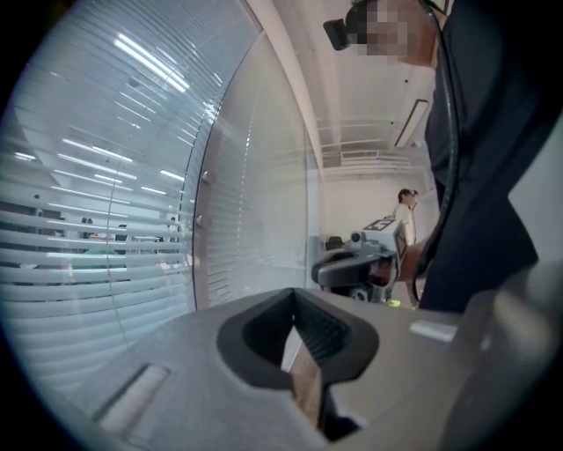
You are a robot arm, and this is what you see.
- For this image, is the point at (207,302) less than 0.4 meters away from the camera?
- Yes.
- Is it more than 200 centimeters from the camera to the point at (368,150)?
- Yes.
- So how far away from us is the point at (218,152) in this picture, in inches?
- 12.1 inches.
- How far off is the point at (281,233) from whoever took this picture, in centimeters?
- 73.1 centimeters.
